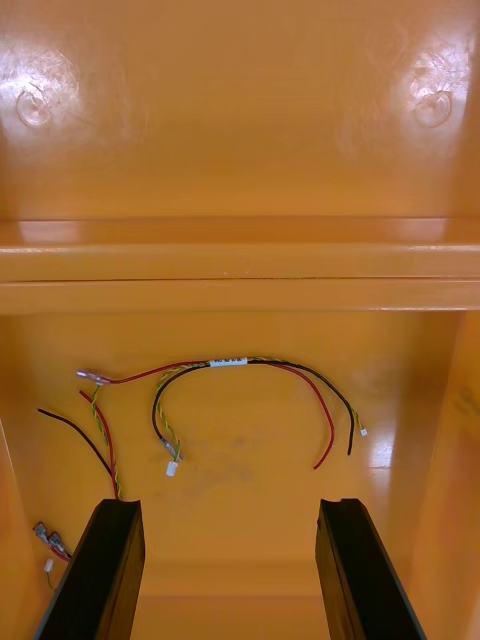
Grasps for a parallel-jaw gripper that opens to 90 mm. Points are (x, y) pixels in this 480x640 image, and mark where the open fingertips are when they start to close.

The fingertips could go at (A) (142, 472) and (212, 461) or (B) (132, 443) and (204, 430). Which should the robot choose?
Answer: A

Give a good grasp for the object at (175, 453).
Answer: [[155, 457], [193, 455]]

